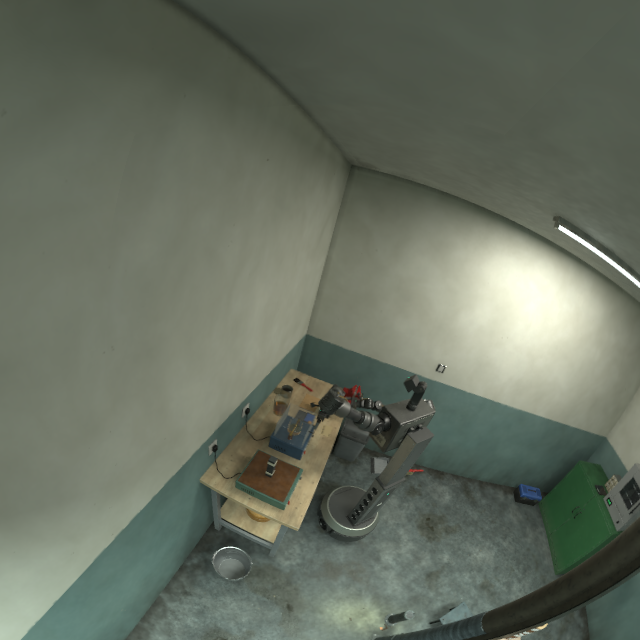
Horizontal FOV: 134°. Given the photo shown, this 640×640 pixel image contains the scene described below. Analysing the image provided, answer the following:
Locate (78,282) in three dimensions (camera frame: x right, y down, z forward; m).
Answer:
(-0.524, -0.081, 0.428)

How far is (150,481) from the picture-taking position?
0.861 meters

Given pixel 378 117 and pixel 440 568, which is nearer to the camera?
pixel 378 117

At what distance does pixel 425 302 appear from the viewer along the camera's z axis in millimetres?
2353

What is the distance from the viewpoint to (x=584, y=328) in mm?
1878

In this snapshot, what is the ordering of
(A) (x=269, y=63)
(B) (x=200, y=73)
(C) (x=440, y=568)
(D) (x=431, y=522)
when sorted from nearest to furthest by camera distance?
(B) (x=200, y=73) < (A) (x=269, y=63) < (C) (x=440, y=568) < (D) (x=431, y=522)

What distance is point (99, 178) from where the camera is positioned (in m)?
0.383

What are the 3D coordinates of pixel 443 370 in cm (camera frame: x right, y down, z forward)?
(121.7, 49.8, 248.4)

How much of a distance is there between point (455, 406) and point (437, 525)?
4.371ft

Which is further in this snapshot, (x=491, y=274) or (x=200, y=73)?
(x=491, y=274)

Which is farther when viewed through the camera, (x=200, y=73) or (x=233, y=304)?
(x=233, y=304)

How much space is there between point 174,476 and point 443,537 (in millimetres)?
2629

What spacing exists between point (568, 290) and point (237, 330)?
2.861 m

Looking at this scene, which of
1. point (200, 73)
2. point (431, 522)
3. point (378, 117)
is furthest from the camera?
point (431, 522)

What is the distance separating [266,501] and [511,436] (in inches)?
111.04

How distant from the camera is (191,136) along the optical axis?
56.8 cm

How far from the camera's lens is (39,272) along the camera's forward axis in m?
0.324

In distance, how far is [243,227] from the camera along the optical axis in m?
1.022

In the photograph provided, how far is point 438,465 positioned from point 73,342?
11.873 ft

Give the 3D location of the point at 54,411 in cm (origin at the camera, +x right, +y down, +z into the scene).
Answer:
(-63.6, 21.9, 40.9)

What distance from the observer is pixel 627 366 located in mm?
1732

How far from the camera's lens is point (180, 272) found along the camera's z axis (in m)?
0.769

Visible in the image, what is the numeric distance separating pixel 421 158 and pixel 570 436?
11.948ft
